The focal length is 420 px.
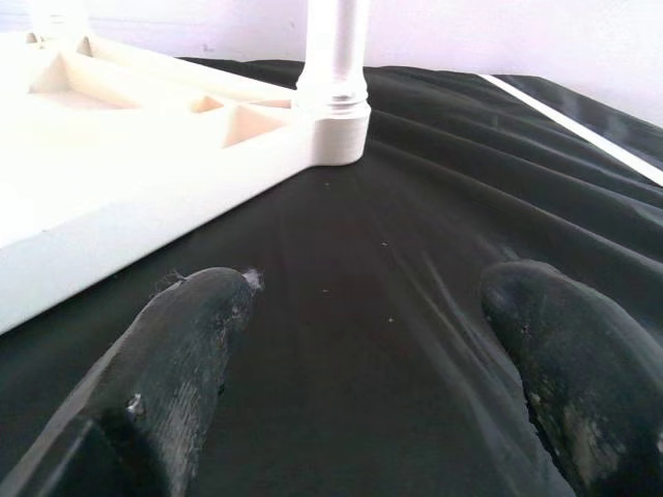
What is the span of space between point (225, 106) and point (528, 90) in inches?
17.31

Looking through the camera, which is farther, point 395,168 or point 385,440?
point 395,168

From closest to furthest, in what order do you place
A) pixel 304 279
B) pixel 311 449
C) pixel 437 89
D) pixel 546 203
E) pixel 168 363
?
pixel 168 363 → pixel 311 449 → pixel 304 279 → pixel 546 203 → pixel 437 89

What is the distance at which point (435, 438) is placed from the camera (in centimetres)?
14.2

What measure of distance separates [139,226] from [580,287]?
18.0 cm

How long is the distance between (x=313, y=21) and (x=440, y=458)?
26.4 centimetres

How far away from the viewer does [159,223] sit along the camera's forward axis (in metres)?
0.202

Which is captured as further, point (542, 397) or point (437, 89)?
point (437, 89)

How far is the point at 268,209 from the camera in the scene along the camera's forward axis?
0.254 m

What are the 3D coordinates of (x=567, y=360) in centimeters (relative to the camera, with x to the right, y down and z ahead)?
(4.0, 2.0, 6.9)

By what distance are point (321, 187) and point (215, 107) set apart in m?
0.108

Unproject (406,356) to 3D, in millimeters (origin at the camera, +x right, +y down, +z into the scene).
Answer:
(31, 46, 169)

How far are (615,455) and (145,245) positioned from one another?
19.5 cm

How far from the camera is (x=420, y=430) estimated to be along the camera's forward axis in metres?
0.144

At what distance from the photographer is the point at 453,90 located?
0.511m

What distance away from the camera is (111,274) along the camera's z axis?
193 mm

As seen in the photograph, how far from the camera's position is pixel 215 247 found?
21.7 centimetres

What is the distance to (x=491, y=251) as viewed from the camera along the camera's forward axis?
0.787ft

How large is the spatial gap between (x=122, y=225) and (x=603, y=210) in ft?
0.975

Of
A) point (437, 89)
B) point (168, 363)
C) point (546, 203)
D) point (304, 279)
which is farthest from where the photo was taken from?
point (437, 89)

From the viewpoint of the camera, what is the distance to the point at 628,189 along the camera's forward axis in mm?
324

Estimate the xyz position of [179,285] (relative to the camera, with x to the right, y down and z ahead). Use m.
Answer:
(-0.030, 0.008, 0.082)

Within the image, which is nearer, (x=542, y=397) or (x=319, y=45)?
(x=542, y=397)
